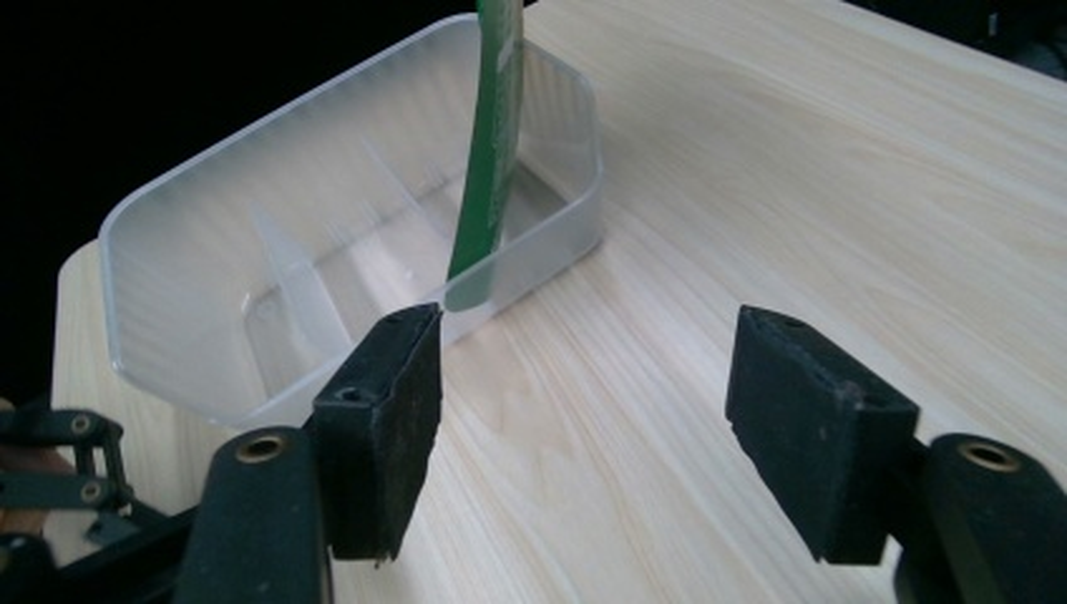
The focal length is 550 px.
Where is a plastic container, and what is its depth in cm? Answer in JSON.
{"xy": [283, 240], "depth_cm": 34.4}
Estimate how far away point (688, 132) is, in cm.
35.3
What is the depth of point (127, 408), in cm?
33.0
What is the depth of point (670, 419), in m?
0.248
